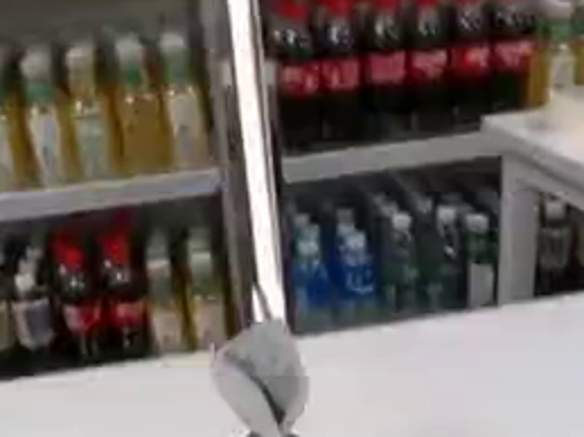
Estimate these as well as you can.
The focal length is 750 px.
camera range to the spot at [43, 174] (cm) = 117.0
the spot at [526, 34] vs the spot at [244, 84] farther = spot at [526, 34]
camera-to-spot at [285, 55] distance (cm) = 120.1
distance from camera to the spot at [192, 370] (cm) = 44.2
